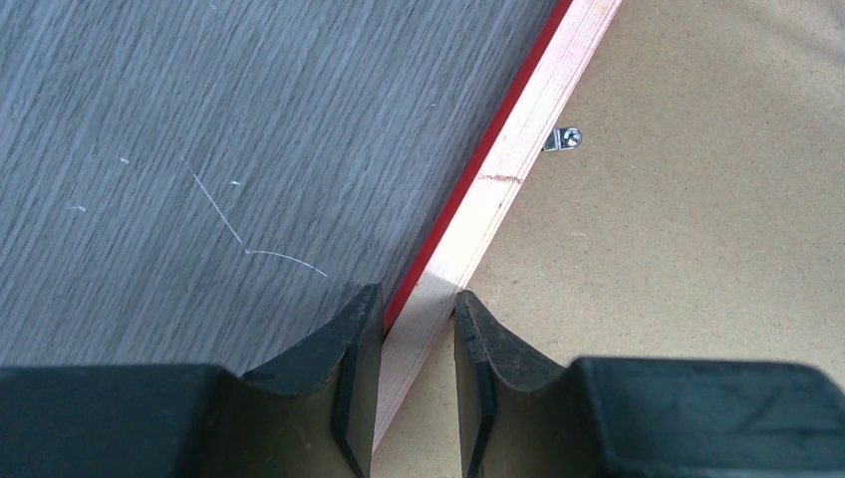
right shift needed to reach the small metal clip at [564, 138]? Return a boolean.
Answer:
True
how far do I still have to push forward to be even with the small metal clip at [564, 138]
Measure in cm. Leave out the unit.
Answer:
4.4
